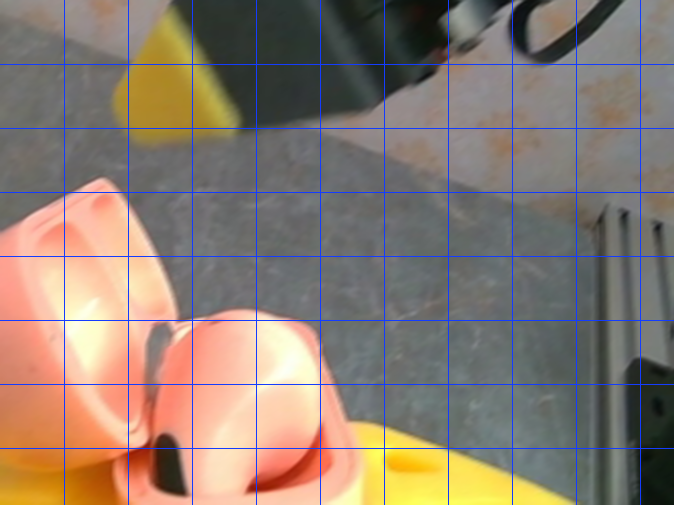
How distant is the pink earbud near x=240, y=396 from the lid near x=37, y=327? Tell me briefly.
About 19 mm.
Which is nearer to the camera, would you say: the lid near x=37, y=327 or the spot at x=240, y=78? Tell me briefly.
The lid near x=37, y=327 is the nearer one.
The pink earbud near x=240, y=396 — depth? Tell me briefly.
Depth: 68 mm.
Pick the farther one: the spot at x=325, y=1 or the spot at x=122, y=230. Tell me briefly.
The spot at x=325, y=1 is the more distant one.
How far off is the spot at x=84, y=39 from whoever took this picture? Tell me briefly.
Approximately 811 mm.
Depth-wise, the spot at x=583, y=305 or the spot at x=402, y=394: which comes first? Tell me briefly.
It's the spot at x=402, y=394.
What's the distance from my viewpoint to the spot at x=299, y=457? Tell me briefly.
Close to 72 mm.
